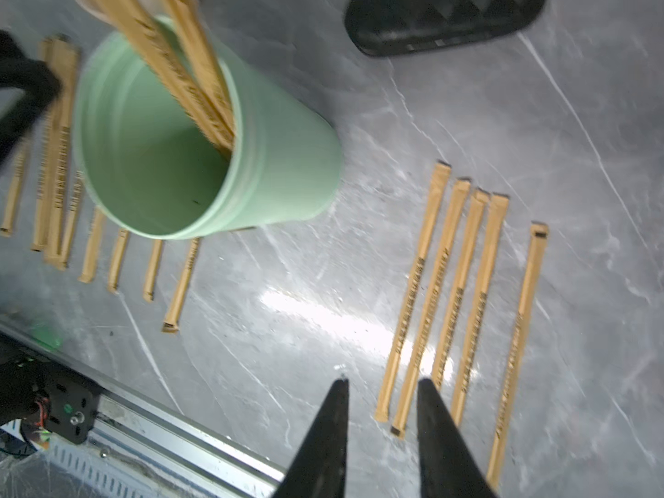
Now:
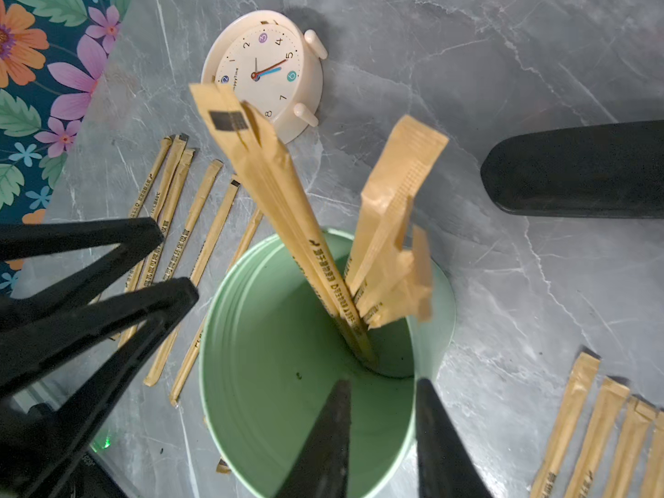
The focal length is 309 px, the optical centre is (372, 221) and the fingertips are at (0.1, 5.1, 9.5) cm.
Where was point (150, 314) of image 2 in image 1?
[8, 86]
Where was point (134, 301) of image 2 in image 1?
out of view
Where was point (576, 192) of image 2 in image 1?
[414, 22]
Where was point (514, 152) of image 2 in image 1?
out of view
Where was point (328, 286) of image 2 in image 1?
[183, 88]
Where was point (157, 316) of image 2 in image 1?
[20, 94]
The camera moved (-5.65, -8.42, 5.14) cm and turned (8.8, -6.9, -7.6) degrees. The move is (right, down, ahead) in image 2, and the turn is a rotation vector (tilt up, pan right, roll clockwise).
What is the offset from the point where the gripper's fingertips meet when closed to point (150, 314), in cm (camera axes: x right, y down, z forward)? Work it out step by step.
In image 1: (8, 86)
Lens distortion: small, but non-square pixels can throw off triangulation
Depth by eye ≈ 11.2 cm
Right of the camera ≈ -8.1 cm
Down from the camera ≈ 3.2 cm
From the fingertips = (right, down, depth) - fingertips = (-8.1, 3.2, 11.2) - (0.1, 5.1, 9.5) = (-8.2, -1.9, 1.7) cm
Between the fingers? no
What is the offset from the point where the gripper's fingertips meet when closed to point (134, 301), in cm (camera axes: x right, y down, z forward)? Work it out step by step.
In image 1: out of view, so can't triangulate
Depth by eye ≈ 10.7 cm
Right of the camera ≈ -8.3 cm
Down from the camera ≈ 2.6 cm
From the fingertips = (right, down, depth) - fingertips = (-8.3, 2.6, 10.7) - (0.1, 5.1, 9.5) = (-8.4, -2.5, 1.2) cm
Between the fingers? no
